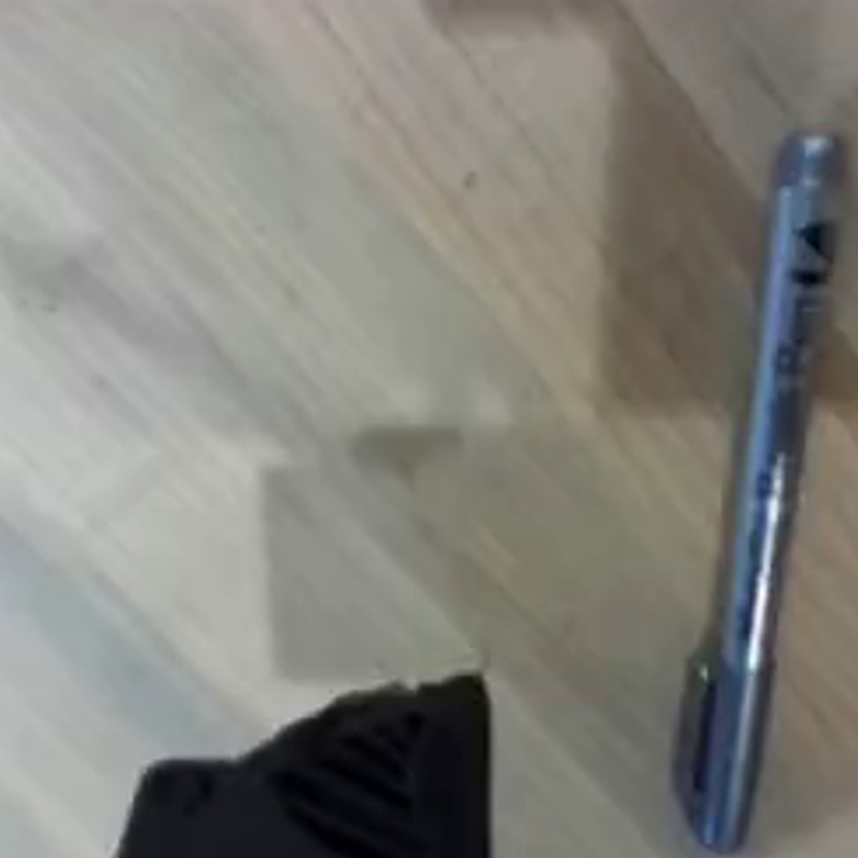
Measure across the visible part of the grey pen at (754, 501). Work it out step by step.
Real size ≈ 14.0 cm
Edges: (705, 847), (806, 136)
Size in the image = √((806 − 705)² + (847 − 136)²) = 718 px
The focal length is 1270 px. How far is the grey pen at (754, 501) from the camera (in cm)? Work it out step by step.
Depth = focal length × real size ÷ size in the image = 1270 × 14.0 ÷ 718 = 24.8 cm
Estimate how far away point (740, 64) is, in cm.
21.2
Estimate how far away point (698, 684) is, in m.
0.258
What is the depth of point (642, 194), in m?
0.220
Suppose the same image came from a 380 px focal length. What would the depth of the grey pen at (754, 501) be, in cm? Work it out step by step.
Depth = focal length × real size ÷ size in the image = 380 × 14.0 ÷ 718 = 7.4 cm
